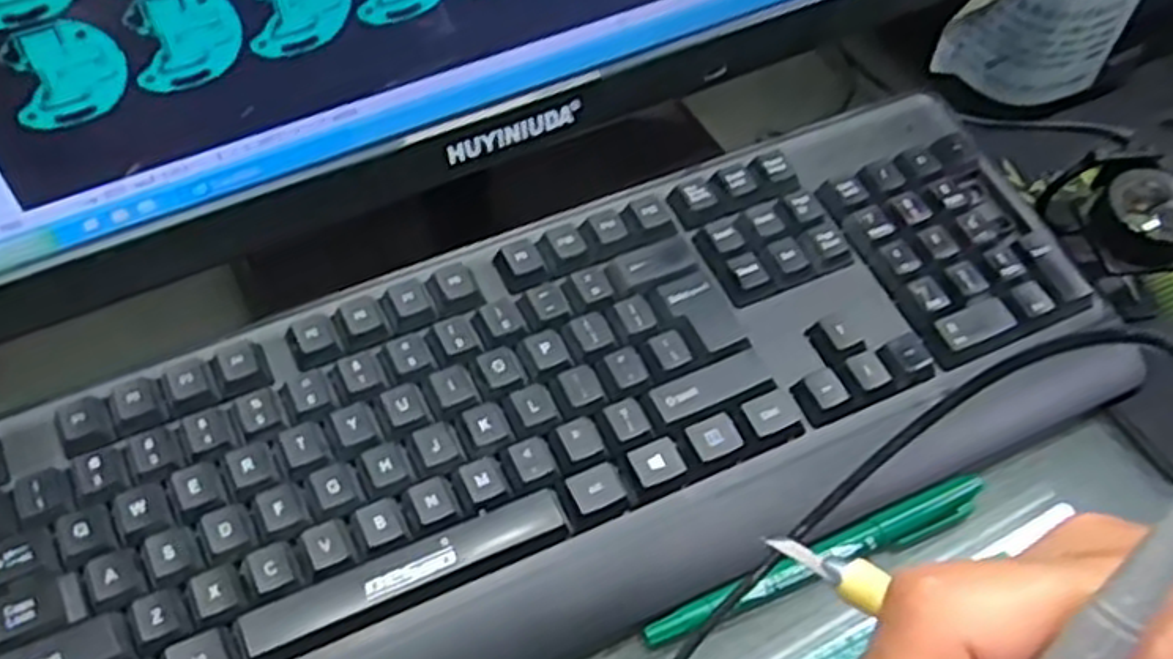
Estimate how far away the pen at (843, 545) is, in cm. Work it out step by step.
Edges: (644, 642), (983, 486)
Physical size across the view ≈ 13.5 cm
Size in pixels = √((983 − 644)² + (642 − 486)²) = 373 px
Focal length ≈ 1000 px
Depth = focal length × physical size ÷ size in pixels = 1000 × 13.5 ÷ 373 = 36.2 cm
